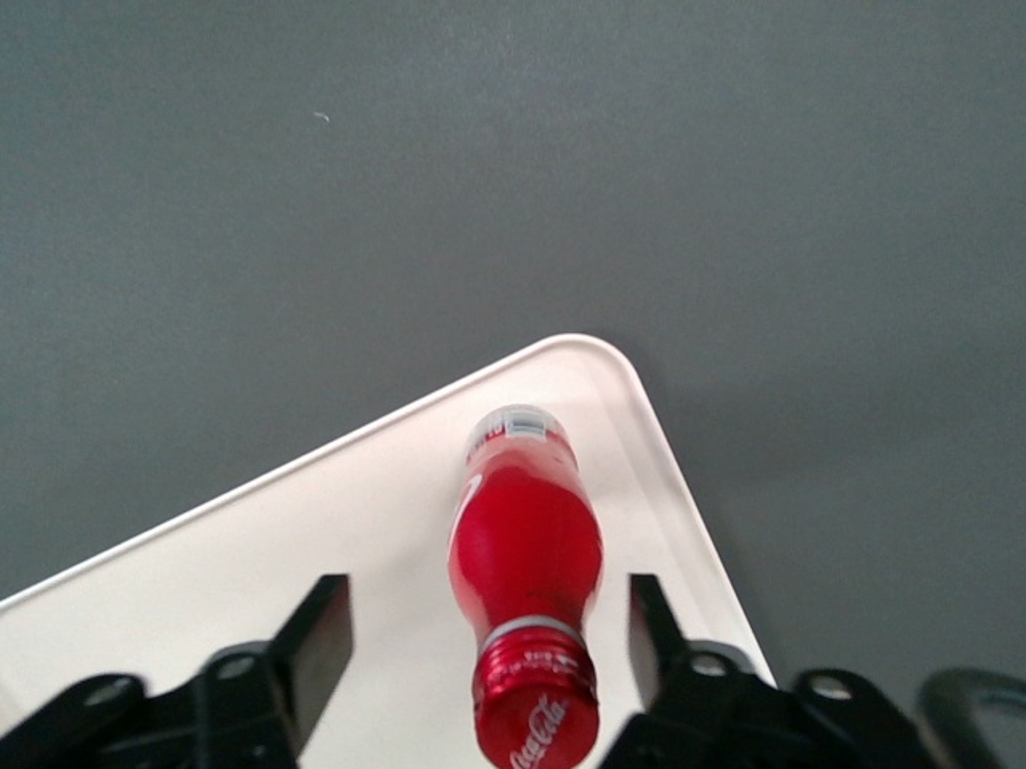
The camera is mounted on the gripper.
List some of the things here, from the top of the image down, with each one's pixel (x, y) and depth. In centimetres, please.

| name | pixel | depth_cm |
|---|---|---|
| white tray | [374, 505] | 31.1 |
| red Coca-Cola bottle | [526, 550] | 16.6 |

